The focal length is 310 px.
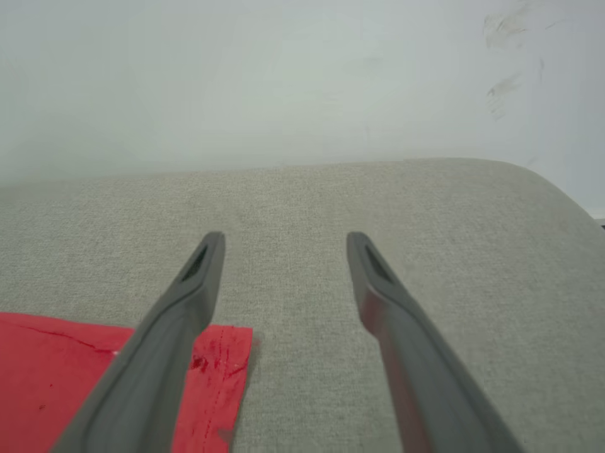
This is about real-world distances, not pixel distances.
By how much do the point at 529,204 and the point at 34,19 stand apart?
64.6cm

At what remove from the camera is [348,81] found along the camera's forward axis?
463 mm

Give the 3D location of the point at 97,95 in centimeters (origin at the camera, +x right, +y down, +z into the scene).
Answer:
(-31.7, -20.4, 44.6)

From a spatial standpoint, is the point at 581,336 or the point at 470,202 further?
the point at 470,202

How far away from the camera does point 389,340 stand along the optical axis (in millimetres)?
74

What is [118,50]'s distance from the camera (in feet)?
1.34

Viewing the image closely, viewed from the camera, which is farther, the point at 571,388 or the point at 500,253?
the point at 500,253

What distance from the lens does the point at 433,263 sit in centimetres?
25.0

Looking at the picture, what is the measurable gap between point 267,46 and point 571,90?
483mm

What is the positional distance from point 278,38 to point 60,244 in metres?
0.37

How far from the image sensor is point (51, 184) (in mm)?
360

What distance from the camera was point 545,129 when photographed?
0.54m

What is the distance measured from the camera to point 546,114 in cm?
52.0

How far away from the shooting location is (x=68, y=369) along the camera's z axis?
180 millimetres

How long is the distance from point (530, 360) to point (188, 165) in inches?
20.62

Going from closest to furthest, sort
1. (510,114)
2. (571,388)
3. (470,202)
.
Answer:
(571,388)
(470,202)
(510,114)

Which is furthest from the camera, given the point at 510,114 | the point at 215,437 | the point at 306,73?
the point at 510,114

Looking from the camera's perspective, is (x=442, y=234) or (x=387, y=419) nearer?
(x=387, y=419)

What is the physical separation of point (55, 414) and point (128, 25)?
45.5 centimetres

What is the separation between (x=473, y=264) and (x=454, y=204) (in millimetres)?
78

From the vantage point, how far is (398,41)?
432 mm

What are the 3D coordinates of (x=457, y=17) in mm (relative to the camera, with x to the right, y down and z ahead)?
(209, -283, 418)

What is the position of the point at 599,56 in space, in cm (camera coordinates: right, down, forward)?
(44.6, -25.5, 46.2)
